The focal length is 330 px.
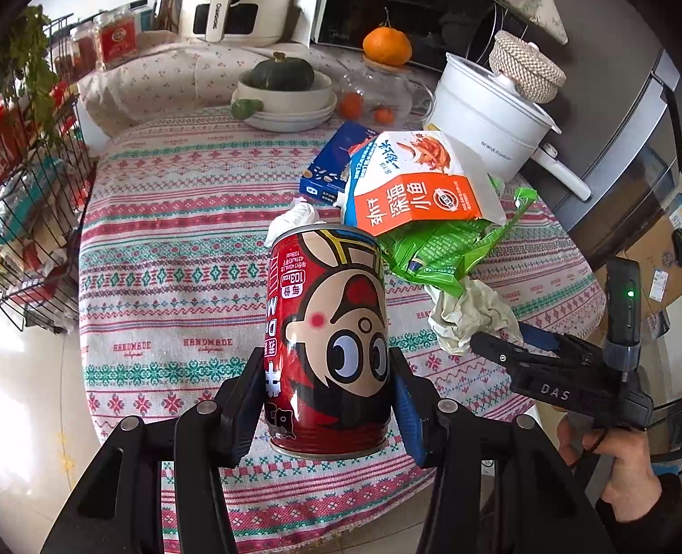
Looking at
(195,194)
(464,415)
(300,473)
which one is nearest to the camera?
(464,415)

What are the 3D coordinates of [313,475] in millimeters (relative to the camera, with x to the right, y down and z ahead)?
(-19, 149, 168)

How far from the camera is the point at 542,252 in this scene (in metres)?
0.39

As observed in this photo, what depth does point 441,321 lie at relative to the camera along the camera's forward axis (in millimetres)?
244

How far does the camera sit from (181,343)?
193mm

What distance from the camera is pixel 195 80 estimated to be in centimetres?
36.9

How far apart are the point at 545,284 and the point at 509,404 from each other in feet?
0.74

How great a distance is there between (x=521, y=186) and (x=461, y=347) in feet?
1.57

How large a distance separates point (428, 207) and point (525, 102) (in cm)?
38.9

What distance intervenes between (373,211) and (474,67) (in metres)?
0.41

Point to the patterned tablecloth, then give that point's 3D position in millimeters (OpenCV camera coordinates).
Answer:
[167,260], at (-166, -17, 228)

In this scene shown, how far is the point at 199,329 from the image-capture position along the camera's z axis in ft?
0.68

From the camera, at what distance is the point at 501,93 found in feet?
0.98

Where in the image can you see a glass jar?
(372, 94)

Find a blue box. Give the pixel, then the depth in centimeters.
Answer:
(331, 166), 32.2 centimeters

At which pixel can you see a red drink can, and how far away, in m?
(331, 331), 0.085 m

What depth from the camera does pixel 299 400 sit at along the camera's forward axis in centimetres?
7.9

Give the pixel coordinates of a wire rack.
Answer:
[30,193]

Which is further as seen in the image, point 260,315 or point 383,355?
point 260,315

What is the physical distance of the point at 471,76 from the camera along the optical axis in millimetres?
312

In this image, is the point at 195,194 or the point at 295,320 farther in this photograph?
the point at 195,194

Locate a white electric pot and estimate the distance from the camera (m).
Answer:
(483, 117), 0.346 m

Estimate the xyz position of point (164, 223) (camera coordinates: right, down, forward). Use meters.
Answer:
(-0.190, -0.059, 0.250)
